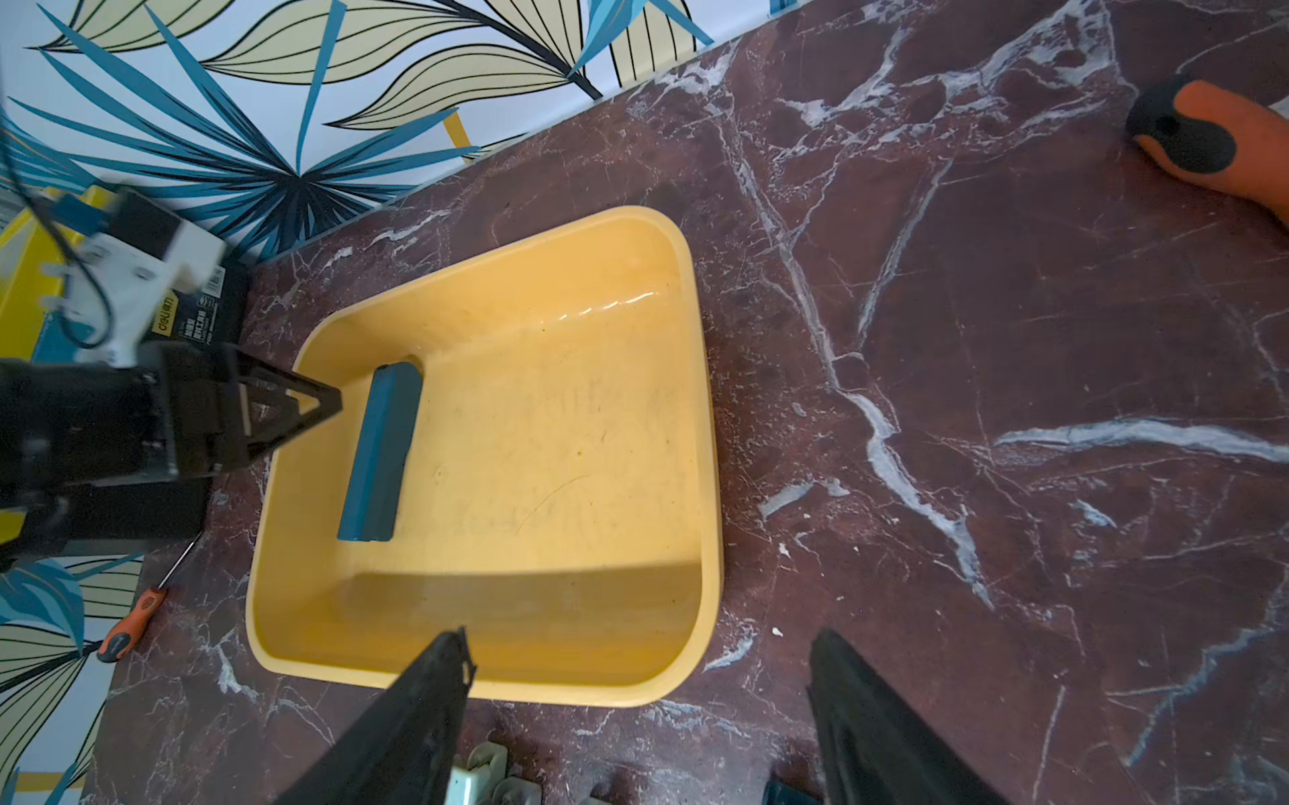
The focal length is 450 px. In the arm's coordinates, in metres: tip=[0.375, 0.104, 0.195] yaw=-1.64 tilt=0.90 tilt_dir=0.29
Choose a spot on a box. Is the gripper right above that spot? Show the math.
Box: at (703, 418)
Going straight down, the gripper lands at: (769, 607)
Error right in the picture ≈ -0.011 m
Error up in the picture ≈ 0.081 m
Picture right, in the arm's axes = (cos(yaw), sin(yaw)) = (cos(-1.64), sin(-1.64)) = (-0.069, -0.998)
Picture up, in the arm's axes = (-sin(yaw), cos(yaw)) = (0.998, -0.069)
Move = error right × picture right + error up × picture up = -0.011 × (-0.069, -0.998) + 0.081 × (0.998, -0.069) = (0.082, 0.005) m
New position = tip + move = (0.375, 0.104) + (0.082, 0.005) = (0.457, 0.109) m
Length of the move = √(0.082² + 0.005²) = 0.082 m
Lined up (within 0.02 m)? 0.082 ≥ 0.02, so no
